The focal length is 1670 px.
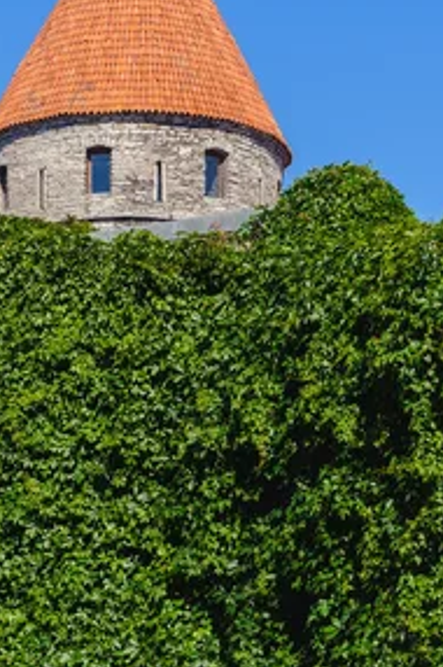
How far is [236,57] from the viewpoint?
34094 mm

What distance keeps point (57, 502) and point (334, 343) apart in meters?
2.46

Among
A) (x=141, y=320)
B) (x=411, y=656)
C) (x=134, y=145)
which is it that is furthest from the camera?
(x=134, y=145)

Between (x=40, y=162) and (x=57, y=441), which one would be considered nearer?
(x=57, y=441)

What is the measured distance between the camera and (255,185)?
3343 centimetres

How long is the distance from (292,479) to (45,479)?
6.23 ft

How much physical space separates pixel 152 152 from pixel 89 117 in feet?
4.59

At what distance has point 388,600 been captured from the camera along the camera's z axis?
10788 mm

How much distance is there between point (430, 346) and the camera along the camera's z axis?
10.8 m

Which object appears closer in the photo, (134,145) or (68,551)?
(68,551)

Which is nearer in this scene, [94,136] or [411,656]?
[411,656]

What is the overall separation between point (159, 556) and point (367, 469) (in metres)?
1.86

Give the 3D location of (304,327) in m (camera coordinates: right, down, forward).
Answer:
(0.58, -0.04, 11.80)

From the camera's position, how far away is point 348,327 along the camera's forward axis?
450 inches

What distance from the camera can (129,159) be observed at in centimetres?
3212

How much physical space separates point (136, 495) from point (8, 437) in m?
1.07

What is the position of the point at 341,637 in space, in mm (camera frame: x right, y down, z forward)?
(780, 1979, 11062)

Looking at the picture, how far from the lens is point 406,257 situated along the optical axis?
36.6 ft

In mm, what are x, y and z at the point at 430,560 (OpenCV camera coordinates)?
(1317, 1433, 10719)

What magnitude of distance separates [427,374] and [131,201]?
71.5 feet

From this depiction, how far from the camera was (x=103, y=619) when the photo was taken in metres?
12.1

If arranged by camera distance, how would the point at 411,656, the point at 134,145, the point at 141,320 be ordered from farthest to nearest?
the point at 134,145, the point at 141,320, the point at 411,656

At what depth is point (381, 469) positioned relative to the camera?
36.4 feet
